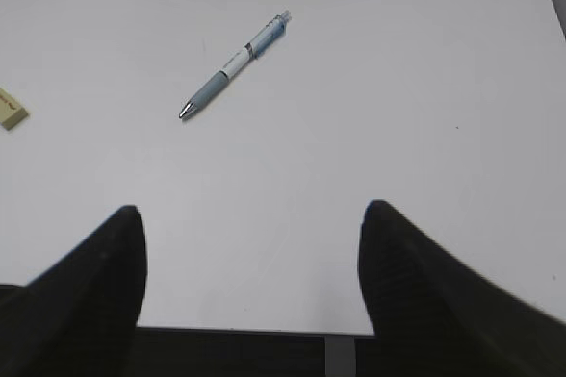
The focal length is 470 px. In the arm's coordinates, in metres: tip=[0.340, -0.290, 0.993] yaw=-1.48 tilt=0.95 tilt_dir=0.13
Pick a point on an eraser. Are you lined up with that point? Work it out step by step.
Eraser: at (4, 107)
Where the gripper would land if it went straight down: (267, 345)
Gap right in the image: about -0.204 m
Gap up in the image: about 0.176 m
Image right, in the arm's axes = (cos(yaw), sin(yaw)) = (cos(-1.48), sin(-1.48)) = (0.091, -0.996)
Image up, in the arm's axes = (-sin(yaw), cos(yaw)) = (0.996, 0.091)
Move = gap right * image right + gap up * image up = -0.204 * (0.091, -0.996) + 0.176 * (0.996, 0.091) = (0.157, 0.219) m
Goal = tip + move = (0.340, -0.290) + (0.157, 0.219) = (0.497, -0.071) m
Length of the move = sqrt(0.157^2 + 0.219^2) = 0.269 m
Lined up (within 0.02 m)? 0.269 >= 0.02, so no
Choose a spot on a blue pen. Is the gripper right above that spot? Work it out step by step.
Blue pen: at (236, 63)
Where the gripper would land if it went straight down: (267, 345)
Gap right in the image: about -0.022 m
Gap up in the image: about 0.216 m
Image right, in the arm's axes = (cos(yaw), sin(yaw)) = (cos(-1.48), sin(-1.48)) = (0.091, -0.996)
Image up, in the arm's axes = (-sin(yaw), cos(yaw)) = (0.996, 0.091)
Move = gap right * image right + gap up * image up = -0.022 * (0.091, -0.996) + 0.216 * (0.996, 0.091) = (0.213, 0.042) m
Goal = tip + move = (0.340, -0.290) + (0.213, 0.042) = (0.553, -0.248) m
Length of the move = sqrt(0.213^2 + 0.042^2) = 0.217 m
Lined up (within 0.02 m)? 0.217 >= 0.02, so no
